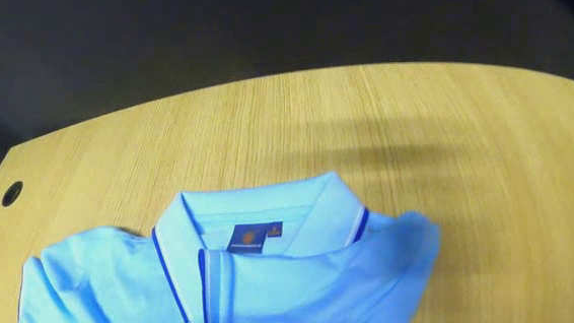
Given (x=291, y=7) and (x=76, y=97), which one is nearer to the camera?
(x=291, y=7)

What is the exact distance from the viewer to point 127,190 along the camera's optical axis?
0.984 ft

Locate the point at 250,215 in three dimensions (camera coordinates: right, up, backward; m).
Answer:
(-0.027, -0.046, -0.242)

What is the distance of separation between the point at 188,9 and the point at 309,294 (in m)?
0.287

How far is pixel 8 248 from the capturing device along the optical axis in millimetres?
276

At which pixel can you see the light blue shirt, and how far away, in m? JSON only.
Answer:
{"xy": [276, 309], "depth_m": 0.180}

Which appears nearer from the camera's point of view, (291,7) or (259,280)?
(259,280)

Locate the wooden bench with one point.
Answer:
[519,259]

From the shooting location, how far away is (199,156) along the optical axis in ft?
1.016

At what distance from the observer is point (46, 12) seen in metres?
0.243

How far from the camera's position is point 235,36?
310 mm

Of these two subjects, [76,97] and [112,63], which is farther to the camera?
[76,97]

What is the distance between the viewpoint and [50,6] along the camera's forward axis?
0.777 feet

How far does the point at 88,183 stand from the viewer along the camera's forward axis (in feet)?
1.056

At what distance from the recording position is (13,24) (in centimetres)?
24.3

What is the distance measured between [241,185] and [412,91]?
8.05 inches

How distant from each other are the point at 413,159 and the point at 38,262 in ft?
1.183

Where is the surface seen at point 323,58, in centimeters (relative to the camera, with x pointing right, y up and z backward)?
(4.7, 12.5, -33.9)

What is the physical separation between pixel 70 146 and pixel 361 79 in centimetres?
39.8
